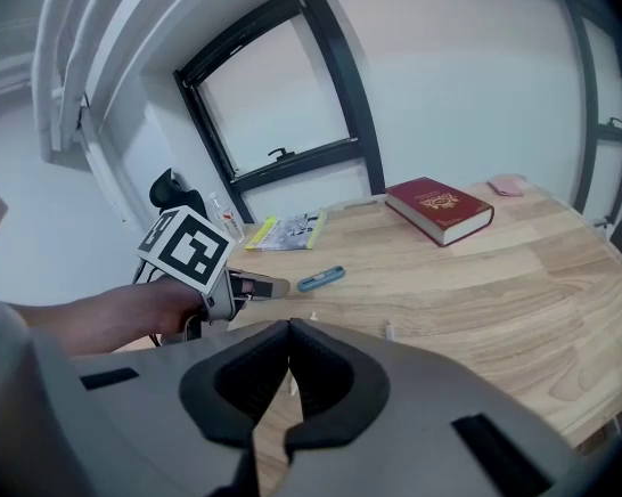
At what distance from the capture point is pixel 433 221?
34.0 centimetres

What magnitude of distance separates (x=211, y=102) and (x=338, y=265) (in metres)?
1.250

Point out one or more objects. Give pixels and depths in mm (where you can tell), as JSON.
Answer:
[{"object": "pink eraser", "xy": [507, 186]}, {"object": "red book", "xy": [441, 211], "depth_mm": 355}, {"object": "blue-grey utility knife", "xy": [319, 277], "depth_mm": 373}]

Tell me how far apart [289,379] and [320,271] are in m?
0.234

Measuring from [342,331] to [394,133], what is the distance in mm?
936

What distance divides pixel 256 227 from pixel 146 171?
0.960 meters

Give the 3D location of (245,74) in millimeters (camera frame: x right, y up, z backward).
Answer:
(-342, 966, -637)

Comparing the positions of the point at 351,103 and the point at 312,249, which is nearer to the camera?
the point at 312,249

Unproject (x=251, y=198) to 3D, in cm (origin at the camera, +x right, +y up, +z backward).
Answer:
(-43.2, 35.9, -116.3)

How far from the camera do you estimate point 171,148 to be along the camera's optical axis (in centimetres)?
67.2

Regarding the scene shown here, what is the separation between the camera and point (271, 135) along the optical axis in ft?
2.834

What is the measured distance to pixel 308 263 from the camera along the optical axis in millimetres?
447

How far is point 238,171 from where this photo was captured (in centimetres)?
104.6

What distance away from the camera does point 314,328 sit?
98 millimetres

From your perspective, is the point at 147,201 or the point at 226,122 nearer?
the point at 226,122

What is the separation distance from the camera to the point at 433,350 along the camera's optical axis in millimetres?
205

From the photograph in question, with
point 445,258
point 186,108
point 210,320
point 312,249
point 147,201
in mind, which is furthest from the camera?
point 147,201

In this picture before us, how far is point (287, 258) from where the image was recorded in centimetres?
49.3
